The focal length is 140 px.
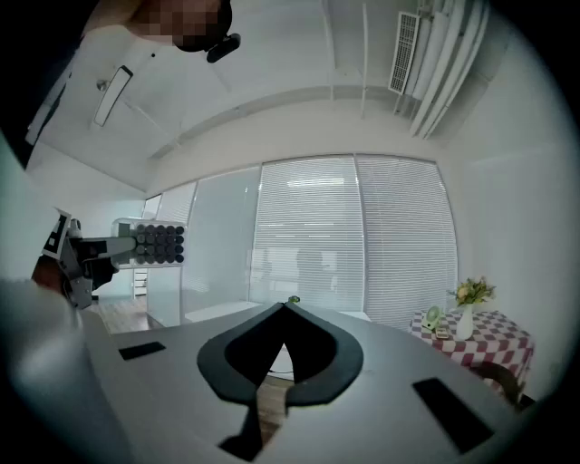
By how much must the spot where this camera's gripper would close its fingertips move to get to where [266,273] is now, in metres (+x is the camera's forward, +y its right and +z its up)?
(1.122, -0.216, -0.337)

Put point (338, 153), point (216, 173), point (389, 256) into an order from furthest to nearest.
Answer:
point (216, 173)
point (338, 153)
point (389, 256)

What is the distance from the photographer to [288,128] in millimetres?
1532

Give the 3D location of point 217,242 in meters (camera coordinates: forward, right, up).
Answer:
(1.424, -0.817, -0.124)

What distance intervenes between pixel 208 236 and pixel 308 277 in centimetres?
121.4

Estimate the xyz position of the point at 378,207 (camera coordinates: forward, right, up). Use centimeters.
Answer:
(112.0, 80.1, 22.2)

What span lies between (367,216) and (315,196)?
512mm

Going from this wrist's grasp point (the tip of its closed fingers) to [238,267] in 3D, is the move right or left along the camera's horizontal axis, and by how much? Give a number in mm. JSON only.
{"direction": "left", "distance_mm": 517}

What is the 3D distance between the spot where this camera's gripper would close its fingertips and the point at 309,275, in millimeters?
1098

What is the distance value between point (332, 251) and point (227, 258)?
3.473ft

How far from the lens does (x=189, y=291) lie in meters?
1.392

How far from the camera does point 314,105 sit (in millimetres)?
1534

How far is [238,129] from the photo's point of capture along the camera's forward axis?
1.765 m

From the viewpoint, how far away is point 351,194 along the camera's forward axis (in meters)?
1.201

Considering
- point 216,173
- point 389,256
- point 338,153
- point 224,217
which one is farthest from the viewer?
point 216,173

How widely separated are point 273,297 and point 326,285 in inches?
19.31

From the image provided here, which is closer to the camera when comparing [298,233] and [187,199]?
[298,233]

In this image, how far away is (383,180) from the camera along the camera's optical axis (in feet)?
3.778

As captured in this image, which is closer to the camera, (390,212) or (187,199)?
(390,212)

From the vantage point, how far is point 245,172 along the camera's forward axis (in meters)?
1.541

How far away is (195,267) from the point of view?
56.49 inches

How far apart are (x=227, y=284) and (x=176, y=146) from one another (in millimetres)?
3340

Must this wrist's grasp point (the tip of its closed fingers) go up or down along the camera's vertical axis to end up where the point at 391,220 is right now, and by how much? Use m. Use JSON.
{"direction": "up", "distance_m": 0.149}

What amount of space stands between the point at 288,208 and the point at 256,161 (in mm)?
772

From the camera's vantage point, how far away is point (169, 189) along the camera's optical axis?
1923 millimetres

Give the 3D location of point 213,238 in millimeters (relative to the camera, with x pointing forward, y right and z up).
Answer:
(1451, -891, -86)

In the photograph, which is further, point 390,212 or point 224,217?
point 224,217
